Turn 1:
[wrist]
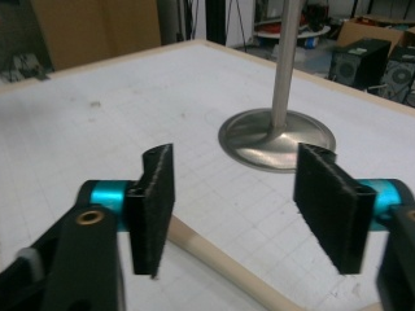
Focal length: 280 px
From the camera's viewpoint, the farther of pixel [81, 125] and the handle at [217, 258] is pixel [81, 125].
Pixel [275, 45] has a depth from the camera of 105.0 in.
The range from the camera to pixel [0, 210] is 11.1 in.
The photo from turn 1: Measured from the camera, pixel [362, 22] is 92.4 in away.
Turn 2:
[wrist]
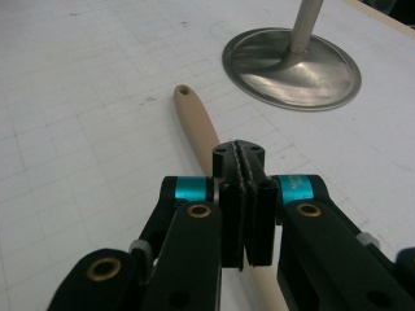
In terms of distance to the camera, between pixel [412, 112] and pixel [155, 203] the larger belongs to pixel [412, 112].
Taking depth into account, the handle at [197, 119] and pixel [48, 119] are 4.9 in apart.
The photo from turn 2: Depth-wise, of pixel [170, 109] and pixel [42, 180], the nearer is pixel [42, 180].
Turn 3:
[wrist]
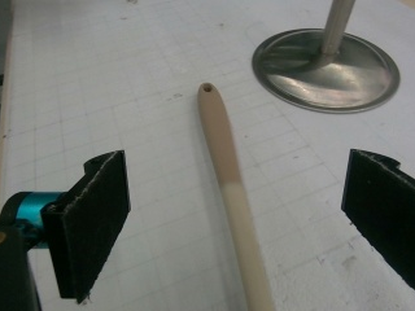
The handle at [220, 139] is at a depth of 8.6 in.
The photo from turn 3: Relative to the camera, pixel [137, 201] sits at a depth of 8.0 in.
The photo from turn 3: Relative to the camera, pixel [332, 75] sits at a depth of 10.7 in.
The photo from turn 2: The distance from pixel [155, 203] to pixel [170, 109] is 3.6 in.
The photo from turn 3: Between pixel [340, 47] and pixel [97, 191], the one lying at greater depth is pixel [340, 47].
